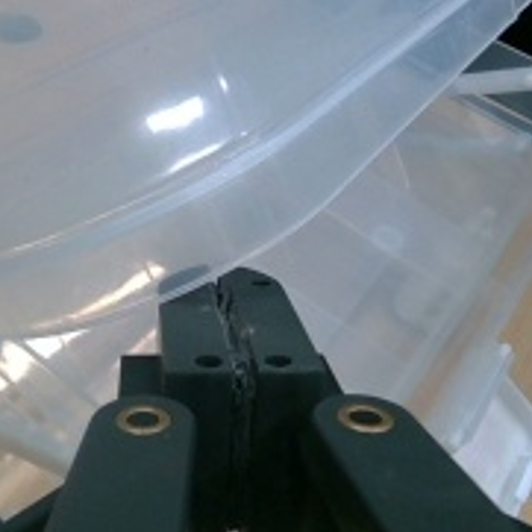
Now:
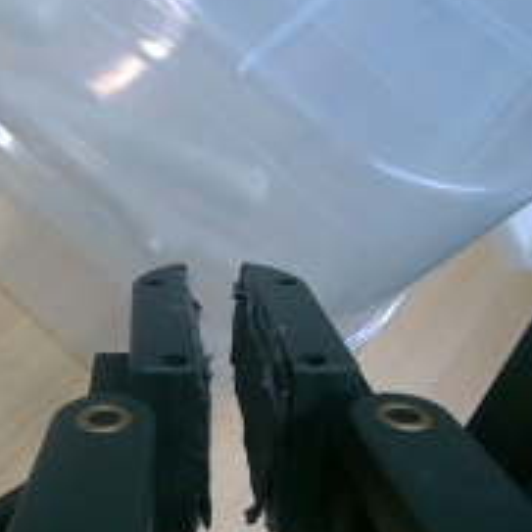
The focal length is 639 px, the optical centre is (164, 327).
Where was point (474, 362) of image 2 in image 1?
out of view
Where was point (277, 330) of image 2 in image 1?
on the gripper
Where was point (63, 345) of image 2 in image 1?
out of view
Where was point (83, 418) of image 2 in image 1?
on the gripper
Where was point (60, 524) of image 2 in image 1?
on the gripper
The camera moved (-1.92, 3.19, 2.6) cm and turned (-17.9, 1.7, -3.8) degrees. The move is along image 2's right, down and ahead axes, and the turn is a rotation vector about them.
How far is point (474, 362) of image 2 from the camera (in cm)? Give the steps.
Match in image 1: out of view, so can't triangulate
Estimated depth: about 29.6 cm
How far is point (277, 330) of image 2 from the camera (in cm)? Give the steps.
Match in image 1: it moves with the camera, so can't triangulate
Estimated depth: about 9.6 cm
